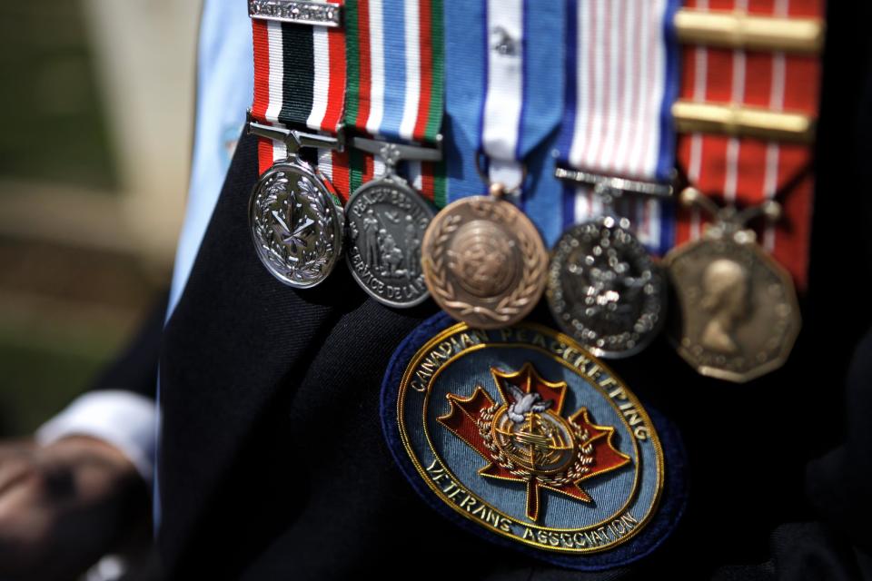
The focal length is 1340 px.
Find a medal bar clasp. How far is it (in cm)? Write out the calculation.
Location: (749, 32)
Endpoints: (675, 24), (822, 37)
Apparent span = sqrt((822 - 675)**2 + (37 - 24)**2) = 148 px
True span ~ 3.5 cm
Depth = focal length * true span / apparent span = 1340 * 3.5 / 148 = 31.7 cm
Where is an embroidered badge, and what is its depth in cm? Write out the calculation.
Location: (531, 442)
Endpoints: (392, 360), (670, 526)
Apparent span = sqrt((670 - 392)**2 + (526 - 360)**2) = 324 px
True span ~ 9.3 cm
Depth = focal length * true span / apparent span = 1340 * 9.3 / 324 = 38.5 cm
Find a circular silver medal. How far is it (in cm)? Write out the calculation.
Location: (605, 289)
Endpoints: (581, 225), (630, 354)
Apparent span = sqrt((630 - 581)**2 + (354 - 225)**2) = 138 px
True span ~ 3.5 cm
Depth = focal length * true span / apparent span = 1340 * 3.5 / 138 = 34.0 cm
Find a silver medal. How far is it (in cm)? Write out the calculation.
Location: (389, 230)
Endpoints: (389, 144), (389, 306)
Apparent span = 306 - 144 = 162 px
True span ~ 4.5 cm
Depth = focal length * true span / apparent span = 1340 * 4.5 / 162 = 37.2 cm
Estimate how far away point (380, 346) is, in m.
0.392
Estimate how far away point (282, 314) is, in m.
0.412
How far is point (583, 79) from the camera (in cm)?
33.8
